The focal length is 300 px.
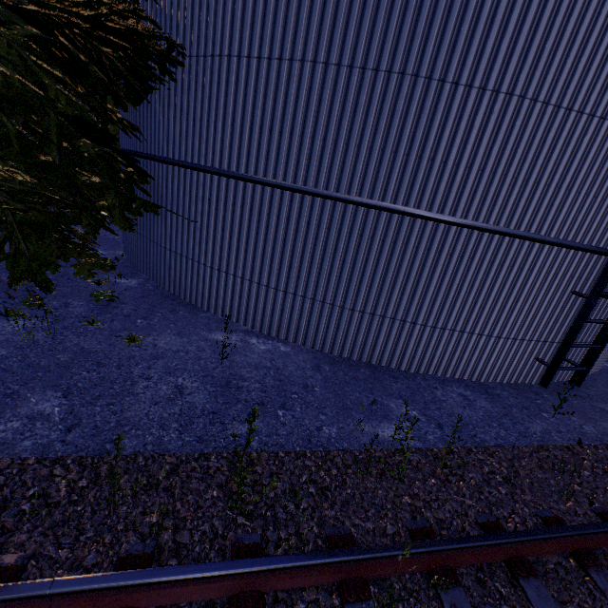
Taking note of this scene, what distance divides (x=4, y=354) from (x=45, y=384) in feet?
3.16

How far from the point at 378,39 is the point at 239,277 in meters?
4.25

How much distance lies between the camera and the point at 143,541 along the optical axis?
7.54 feet

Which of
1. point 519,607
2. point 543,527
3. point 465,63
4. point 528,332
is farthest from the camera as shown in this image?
point 528,332

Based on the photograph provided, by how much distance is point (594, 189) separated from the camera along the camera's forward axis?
4746 millimetres

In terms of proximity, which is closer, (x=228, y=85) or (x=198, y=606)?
(x=198, y=606)

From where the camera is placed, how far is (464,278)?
5.13 metres

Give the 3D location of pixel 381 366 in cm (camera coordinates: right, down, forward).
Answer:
(147, 118, 577)

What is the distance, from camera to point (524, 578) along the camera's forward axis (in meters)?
2.55

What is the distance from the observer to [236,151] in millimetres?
5281

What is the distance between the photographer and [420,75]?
4.19 meters

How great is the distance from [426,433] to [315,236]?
3.48 metres

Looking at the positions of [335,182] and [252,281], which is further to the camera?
[252,281]

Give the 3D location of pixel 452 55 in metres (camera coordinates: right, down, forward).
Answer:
(1.99, -3.33, 4.08)

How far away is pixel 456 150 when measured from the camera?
445 cm

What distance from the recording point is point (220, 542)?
93.9 inches

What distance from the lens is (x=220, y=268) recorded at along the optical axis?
19.9ft

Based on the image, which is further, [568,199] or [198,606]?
[568,199]

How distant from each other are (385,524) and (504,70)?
18.5ft

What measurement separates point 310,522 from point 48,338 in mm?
4609

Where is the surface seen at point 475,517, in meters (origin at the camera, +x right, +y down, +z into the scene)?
(1.69, 2.11, 3.00)

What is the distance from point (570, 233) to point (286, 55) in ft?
17.4

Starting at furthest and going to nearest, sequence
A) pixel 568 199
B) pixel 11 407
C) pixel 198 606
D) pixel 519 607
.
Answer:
pixel 568 199 → pixel 11 407 → pixel 519 607 → pixel 198 606
